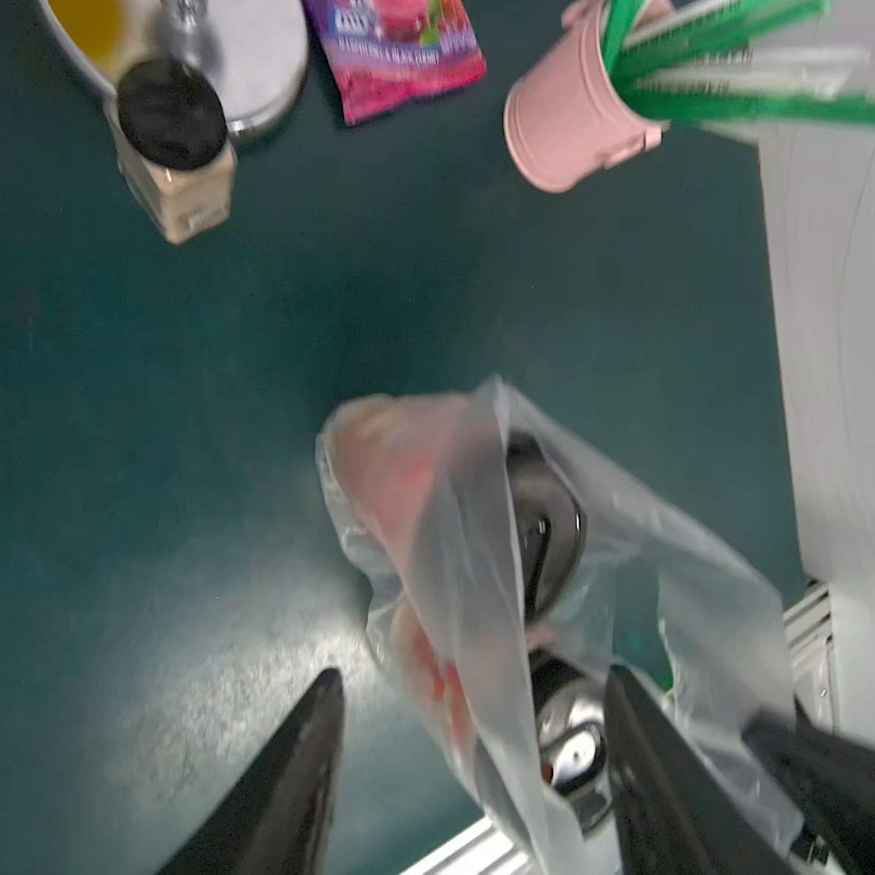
[request] Stitching this image onto the left end of a panorama, would the black lid sit nearer the stitch line than the far edge?
[A] no [B] yes
[reply] [A]
[request] If the two objects switched spots, which would shift left in the camera's view, the green straw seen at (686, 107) or the black lid?
[A] the black lid [B] the green straw
[reply] [B]
[request] To push the green straw toward the beige bottle seen at (176, 153), should I put my hand on the left or right side of the green straw, as seen from the camera?
[A] left [B] right
[reply] [B]
[request] Shifting the gripper to the camera's left: is that moving closer to the beige bottle seen at (176, 153)?
[A] no [B] yes
[reply] [B]
[request] To get the beige bottle seen at (176, 153) sharp after focusing on the green straw, would the focus have to move farther out?
[A] yes [B] no
[reply] [B]
